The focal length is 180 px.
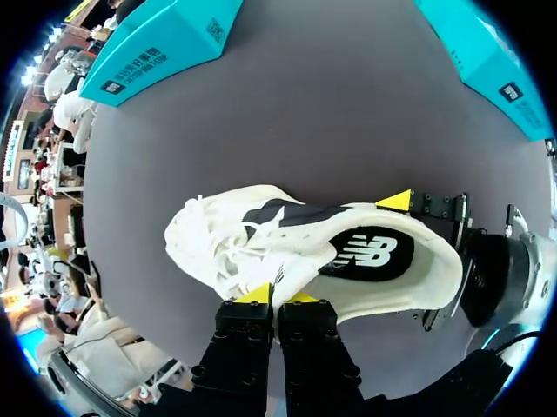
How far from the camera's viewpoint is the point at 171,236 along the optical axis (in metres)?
0.184

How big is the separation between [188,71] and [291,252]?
0.340 metres

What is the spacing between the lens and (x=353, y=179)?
0.186 m

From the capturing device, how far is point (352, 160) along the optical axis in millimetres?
185

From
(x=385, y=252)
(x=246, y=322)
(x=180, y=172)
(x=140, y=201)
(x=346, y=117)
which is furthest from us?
(x=140, y=201)

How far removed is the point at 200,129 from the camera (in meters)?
0.225

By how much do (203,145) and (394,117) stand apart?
0.250 meters

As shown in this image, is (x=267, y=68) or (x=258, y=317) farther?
(x=267, y=68)

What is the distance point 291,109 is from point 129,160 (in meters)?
0.326

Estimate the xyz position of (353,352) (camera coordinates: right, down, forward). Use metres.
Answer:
(0.114, 0.209, 0.198)

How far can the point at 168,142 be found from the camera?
24.2 cm

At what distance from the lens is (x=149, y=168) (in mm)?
256

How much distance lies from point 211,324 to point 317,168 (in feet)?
0.935

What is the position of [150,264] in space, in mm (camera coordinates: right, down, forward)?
(-236, 97, 274)

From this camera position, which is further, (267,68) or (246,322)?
(267,68)

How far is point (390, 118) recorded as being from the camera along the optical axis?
168 millimetres

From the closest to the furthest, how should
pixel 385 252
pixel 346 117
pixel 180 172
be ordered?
pixel 385 252 < pixel 346 117 < pixel 180 172

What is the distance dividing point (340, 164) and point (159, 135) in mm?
285

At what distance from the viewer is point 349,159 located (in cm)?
18.6

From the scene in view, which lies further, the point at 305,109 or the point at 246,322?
the point at 305,109

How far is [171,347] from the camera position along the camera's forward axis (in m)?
0.294

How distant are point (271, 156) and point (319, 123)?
0.226 feet

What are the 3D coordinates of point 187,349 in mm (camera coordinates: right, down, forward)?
(-192, 295, 278)
